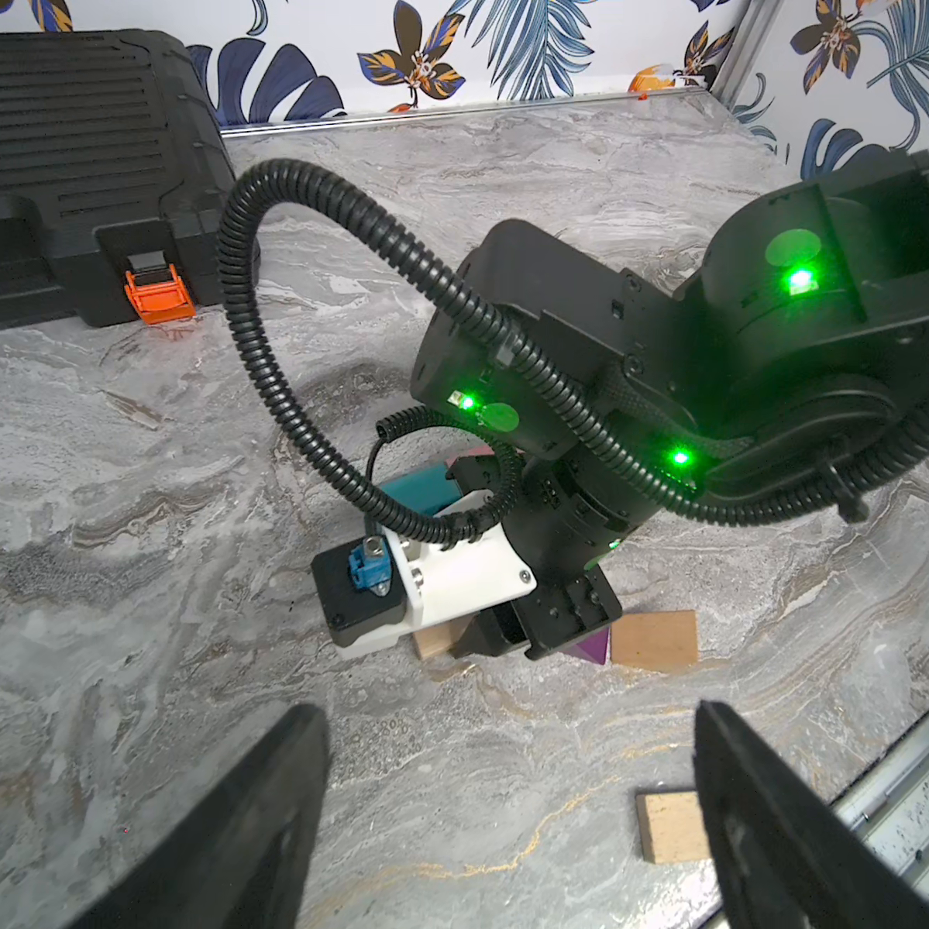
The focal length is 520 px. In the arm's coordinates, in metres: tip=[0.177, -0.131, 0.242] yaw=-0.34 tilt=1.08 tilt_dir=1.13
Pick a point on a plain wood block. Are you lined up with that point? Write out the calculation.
Plain wood block: pixel (672, 824)
Where the gripper would land if lowered vertically: (431, 789)
Gap right in the picture ~ 0.137 m
Gap up in the picture ~ -0.015 m
Picture right, in the arm's axes = (cos(yaw), sin(yaw)) = (cos(-0.34), sin(-0.34)) = (0.943, -0.333)
Picture up, in the arm's axes = (-sin(yaw), cos(yaw)) = (0.333, 0.943)
Move = gap right * picture right + gap up * picture up = 0.137 * (0.943, -0.333) + (-0.015) * (0.333, 0.943) = (0.124, -0.060) m
New position = tip + move = (0.177, -0.131) + (0.124, -0.060) = (0.301, -0.191) m
Distance to move = sqrt(0.124**2 + (-0.060)**2) = 0.138 m
Lined up (within 0.02 m)? 0.138 >= 0.02, so no
